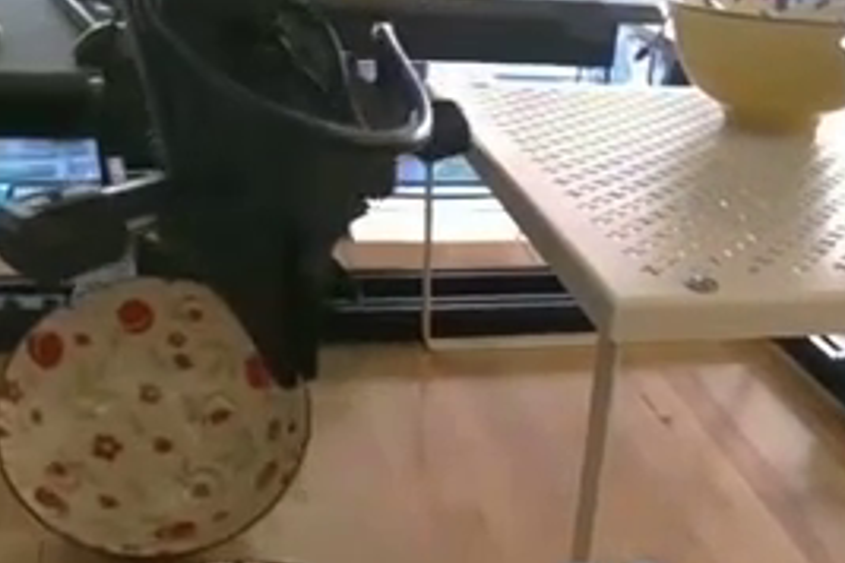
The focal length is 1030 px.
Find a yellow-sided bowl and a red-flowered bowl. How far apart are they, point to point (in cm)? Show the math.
Yellow-sided bowl: pixel (764, 61), depth: about 46.5 cm
Red-flowered bowl: pixel (150, 428), depth: about 42.6 cm
Difference in the image plane: about 31.2 cm
Depth difference = 46.5 - 42.6 = 3.9 cm
Straight-line distance = sqrt(difference in the image plane^2 + depth difference^2) = sqrt(31.2^2 + 3.9^2) = 31.4 cm
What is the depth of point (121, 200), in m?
0.349
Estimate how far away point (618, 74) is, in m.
1.088
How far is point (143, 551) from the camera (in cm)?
41.5
